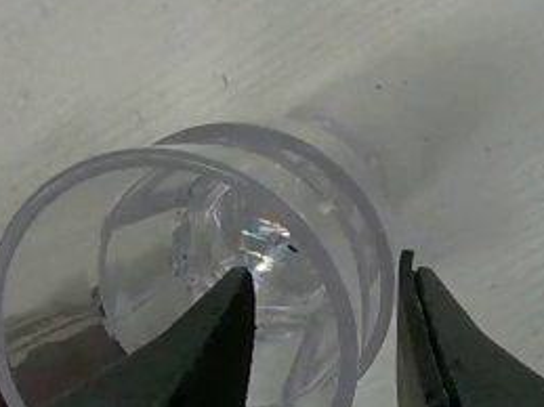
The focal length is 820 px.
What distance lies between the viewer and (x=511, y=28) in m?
0.207

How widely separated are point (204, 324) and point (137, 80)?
0.431 ft

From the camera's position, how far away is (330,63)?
0.222 meters

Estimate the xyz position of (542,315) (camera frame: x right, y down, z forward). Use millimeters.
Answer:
(76, 32, 223)

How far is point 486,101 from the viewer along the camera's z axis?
0.701 ft

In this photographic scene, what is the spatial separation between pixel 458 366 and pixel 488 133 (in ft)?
0.429

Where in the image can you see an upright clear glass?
(179, 229)

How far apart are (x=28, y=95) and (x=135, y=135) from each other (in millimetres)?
34

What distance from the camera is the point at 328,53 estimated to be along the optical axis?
0.222 meters

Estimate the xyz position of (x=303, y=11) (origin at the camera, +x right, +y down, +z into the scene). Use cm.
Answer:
(0.9, -5.2, 22.1)

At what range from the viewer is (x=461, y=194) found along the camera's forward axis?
0.221 metres

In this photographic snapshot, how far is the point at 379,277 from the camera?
22.6cm

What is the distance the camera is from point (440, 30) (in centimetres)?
21.2

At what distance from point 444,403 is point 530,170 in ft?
0.458

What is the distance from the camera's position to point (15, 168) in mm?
255
